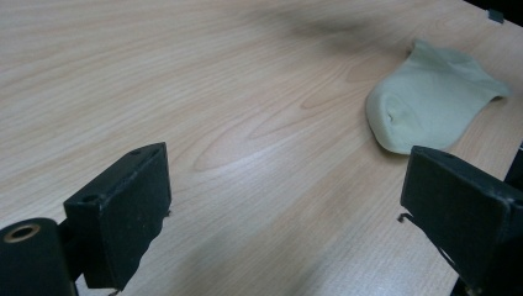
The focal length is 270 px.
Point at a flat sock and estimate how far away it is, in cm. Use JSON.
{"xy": [432, 111], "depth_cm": 20.7}
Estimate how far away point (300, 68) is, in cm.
22.0
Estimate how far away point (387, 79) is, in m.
0.218
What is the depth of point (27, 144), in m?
0.134
